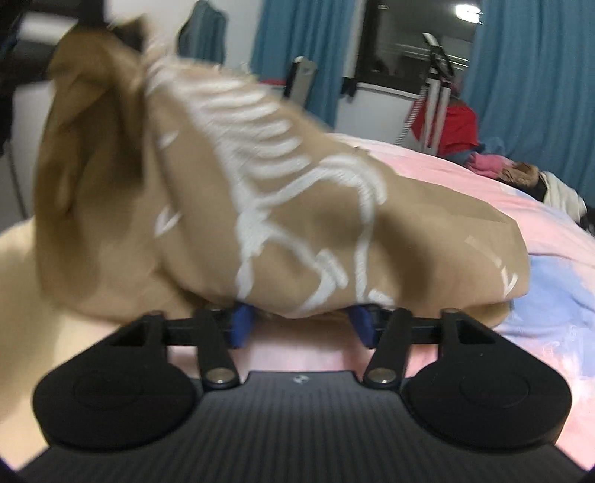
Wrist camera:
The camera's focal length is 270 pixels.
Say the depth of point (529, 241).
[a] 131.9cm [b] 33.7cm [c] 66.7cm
b
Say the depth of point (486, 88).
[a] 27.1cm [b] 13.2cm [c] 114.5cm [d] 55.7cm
c
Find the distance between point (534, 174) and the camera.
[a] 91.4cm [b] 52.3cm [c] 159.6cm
a
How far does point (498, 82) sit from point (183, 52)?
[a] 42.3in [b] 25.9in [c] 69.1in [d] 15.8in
c
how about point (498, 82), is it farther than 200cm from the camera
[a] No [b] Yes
a
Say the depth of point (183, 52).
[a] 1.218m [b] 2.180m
a
